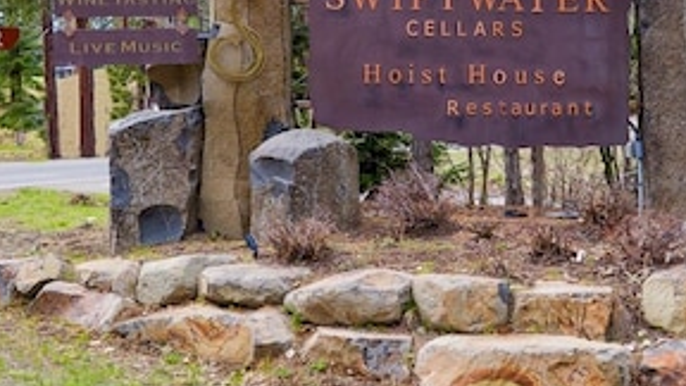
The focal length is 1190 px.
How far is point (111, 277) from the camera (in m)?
6.75
